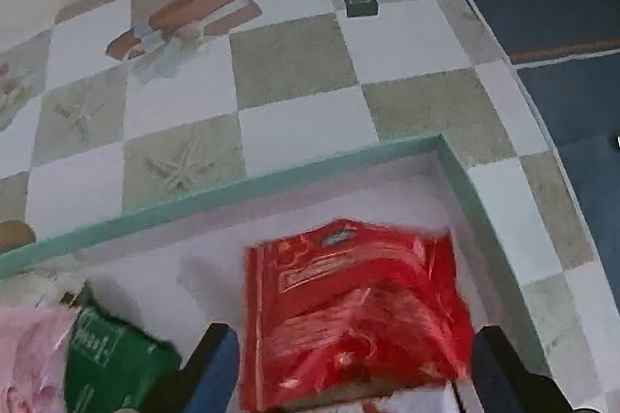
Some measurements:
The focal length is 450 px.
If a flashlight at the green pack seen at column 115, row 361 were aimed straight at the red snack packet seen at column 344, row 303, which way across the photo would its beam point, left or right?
Right
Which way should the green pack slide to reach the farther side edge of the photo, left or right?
Right
